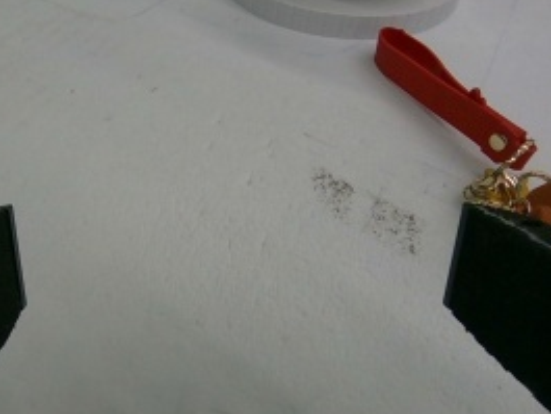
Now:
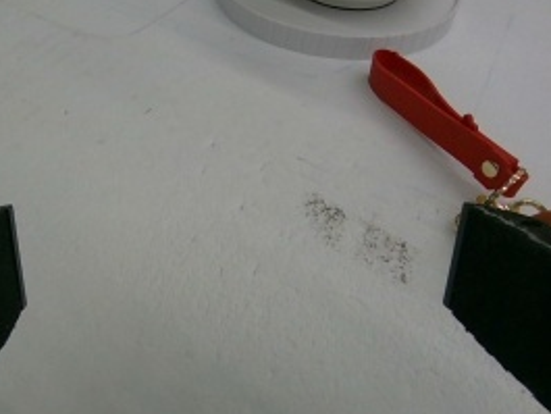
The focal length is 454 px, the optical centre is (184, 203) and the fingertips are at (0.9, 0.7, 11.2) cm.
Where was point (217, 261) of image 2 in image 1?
[225, 233]
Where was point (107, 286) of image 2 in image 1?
[116, 257]
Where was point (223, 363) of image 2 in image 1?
[234, 331]
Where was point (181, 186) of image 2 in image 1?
[189, 161]
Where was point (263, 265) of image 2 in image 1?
[271, 237]
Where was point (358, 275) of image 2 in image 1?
[367, 247]
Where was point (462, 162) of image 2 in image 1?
[469, 136]
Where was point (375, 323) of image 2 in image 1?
[385, 292]
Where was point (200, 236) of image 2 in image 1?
[208, 209]
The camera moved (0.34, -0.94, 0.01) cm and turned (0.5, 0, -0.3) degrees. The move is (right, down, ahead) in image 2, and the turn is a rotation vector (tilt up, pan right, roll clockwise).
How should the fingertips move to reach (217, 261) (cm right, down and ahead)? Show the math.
Same point in image 1: (225, 233)
Lens distortion: small
With the camera's turn undone = (225, 233) rotated by (-0.5, 0, 0.3) degrees = (225, 237)
Disparity in y = 237 - 261 = -24 px
Pixels from centre = 237 - 203 = 34 px
Depth = (focal length * move down - pixels from centre * move ahead) / disparity = (454 * (-0.94) - 34 * 0.01) / (-24) = (-426.76 - 0.34) / (-24) = -427.1 / (-24) = 17.8 cm
Right of the camera = (x - centre x) * depth / focal length = (217 - 184) * 17.8 / 454 = 1.3 cm
Down from the camera = (y - centre y) * depth / focal length = (261 - 203) * 17.8 / 454 = 2.3 cm
From the fingertips = (right, down, depth) - fingertips = (1.3, 2.3, 17.8) - (0.9, 0.7, 11.2) = (0.4, 1.6, 6.6) cm
If I closed now, would that point be between the fingertips? no
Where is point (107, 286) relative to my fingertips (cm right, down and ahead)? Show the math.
Same point in image 1: (116, 257)
Lens distortion: small
With the camera's turn undone = (116, 257) rotated by (-0.5, 0, 0.3) degrees = (116, 261)
Disparity in y = 261 - 286 = -25 px
Pixels from centre = 261 - 203 = 58 px
Depth = (focal length * move down - pixels from centre * move ahead) / disparity = (454 * (-0.94) - 58 * 0.01) / (-25) = (-426.76 - 0.58) / (-25) = -427.34 / (-25) = 17.1 cm
Right of the camera = (x - centre x) * depth / focal length = (107 - 184) * 17.1 / 454 = -2.9 cm
Down from the camera = (y - centre y) * depth / focal length = (286 - 203) * 17.1 / 454 = 3.1 cm
From the fingertips = (right, down, depth) - fingertips = (-2.9, 3.1, 17.1) - (0.9, 0.7, 11.2) = (-3.8, 2.4, 5.9) cm
If I closed now, would that point be between the fingertips? no
